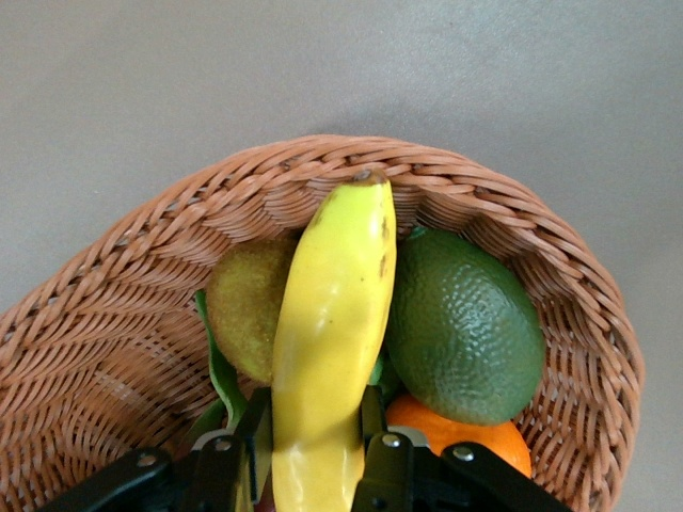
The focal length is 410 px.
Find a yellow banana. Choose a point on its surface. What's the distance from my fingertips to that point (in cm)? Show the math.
Where the fingertips would meet: at (316, 408), depth ~ 16.4 cm
Yellow banana: at (339, 282), depth ~ 14.0 cm
Ahead = object depth - fingertip depth = 14.0 - 16.4 = -2.4 cm
Right of the fingertips ~ 0.9 cm
Down from the fingertips ~ -5.2 cm
Total distance = sqrt(ahead**2 + right**2 + down**2) = sqrt((-2.4)**2 + 0.9**2 + (-5.2)**2) = 5.8 cm
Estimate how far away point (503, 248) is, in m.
0.162
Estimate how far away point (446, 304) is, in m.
0.156
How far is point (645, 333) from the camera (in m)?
0.233
